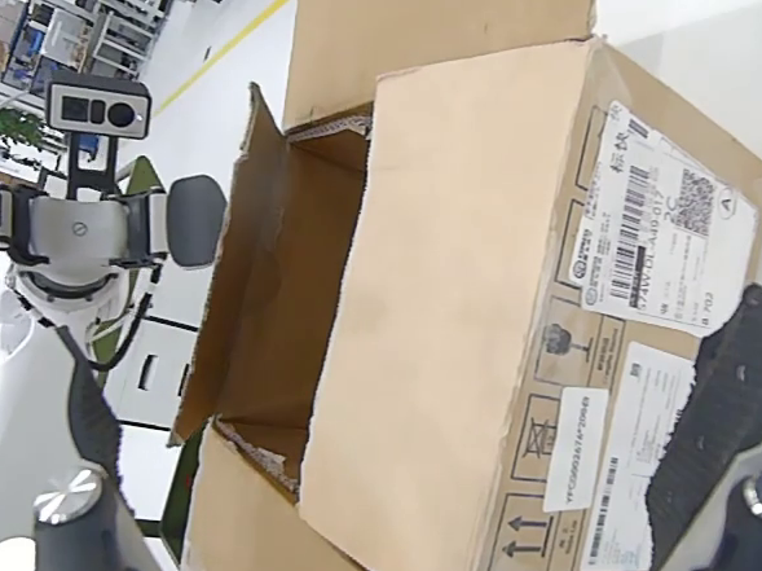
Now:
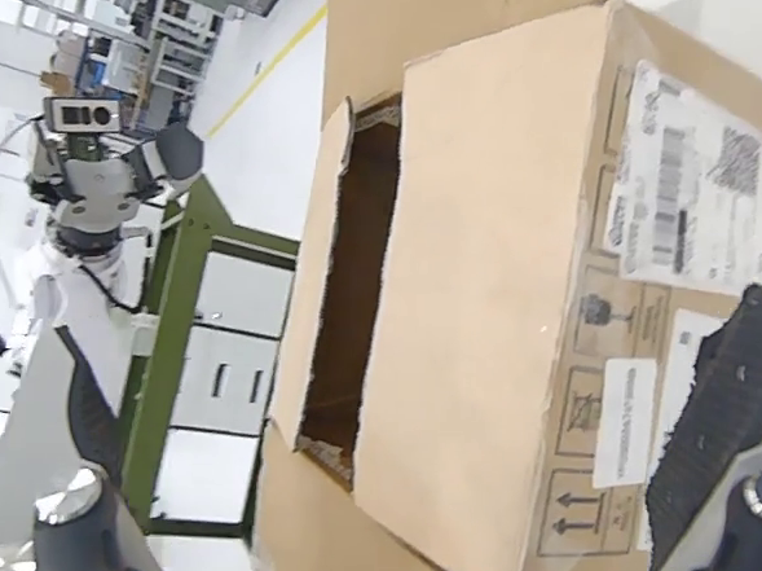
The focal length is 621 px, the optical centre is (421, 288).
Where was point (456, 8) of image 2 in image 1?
[433, 26]
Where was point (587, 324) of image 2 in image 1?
[548, 352]
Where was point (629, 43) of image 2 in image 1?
[604, 82]
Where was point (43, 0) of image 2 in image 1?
out of view
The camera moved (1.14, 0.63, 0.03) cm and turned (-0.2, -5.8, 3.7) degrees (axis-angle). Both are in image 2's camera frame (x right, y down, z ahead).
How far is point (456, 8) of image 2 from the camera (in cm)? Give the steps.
In image 1: (433, 26)
Lens distortion: small
Corrected for the turn = (433, 26) rotated by (0.2, 5.8, -3.7) degrees = (479, 20)
Shift in x = 479 - 456 = 23 px
Pixels from centre = 479 - 421 = 58 px
Depth = (focal length · move right - pixels from centre · move ahead) / shift = (621 · 1.14 - 58 · 0.03) / 23 = (707.94 - 1.74) / 23 = 706.2 / 23 = 30.7 cm
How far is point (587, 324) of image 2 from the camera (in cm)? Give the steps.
In image 1: (548, 352)
Lens distortion: small
Corrected for the turn = (548, 352) rotated by (0.2, 5.8, -3.7) degrees = (619, 341)
Shift in x = 619 - 587 = 32 px
Pixels from centre = 619 - 421 = 198 px
Depth = (focal length · move right - pixels from centre · move ahead) / shift = (621 · 1.14 - 198 · 0.03) / 32 = (707.94 - 5.94) / 32 = 702 / 32 = 21.9 cm
